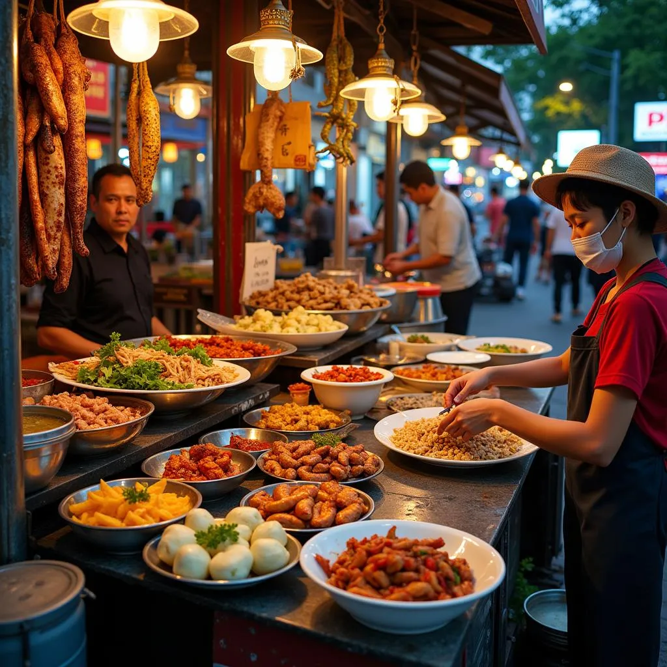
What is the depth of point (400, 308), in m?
5.820
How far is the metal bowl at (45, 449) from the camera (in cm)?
218.8
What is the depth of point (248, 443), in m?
3.082
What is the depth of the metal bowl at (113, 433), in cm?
247.3
